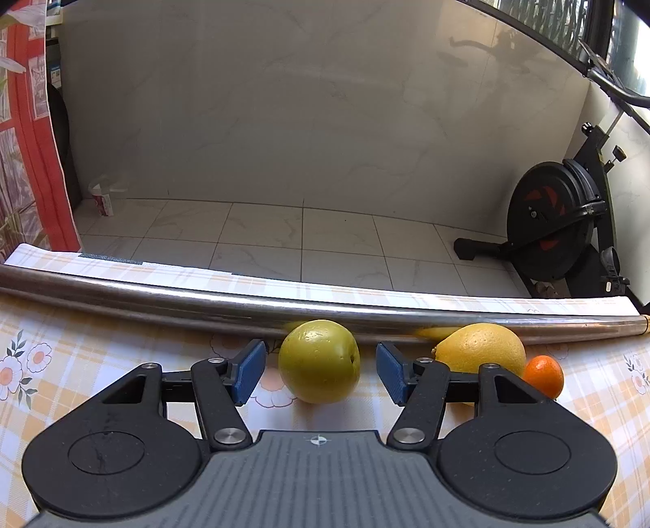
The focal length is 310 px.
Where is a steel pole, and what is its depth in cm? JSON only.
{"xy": [163, 295], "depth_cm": 18.3}
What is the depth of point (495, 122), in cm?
96.8
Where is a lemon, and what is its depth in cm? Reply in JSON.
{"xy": [482, 349], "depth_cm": 15.7}
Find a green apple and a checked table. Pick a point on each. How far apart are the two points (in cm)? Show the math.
Green apple: at (319, 360), depth: about 15.0 cm
Checked table: at (81, 345), depth: about 16.4 cm
Offset in the image plane: about 16.9 cm
Depth offset = 16.4 - 15.0 = 1.4 cm
Distance = sqrt(offset in the image plane^2 + depth offset^2) = sqrt(16.9^2 + 1.4^2) = 17.0 cm
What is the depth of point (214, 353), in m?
0.185
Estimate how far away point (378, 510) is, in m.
0.038
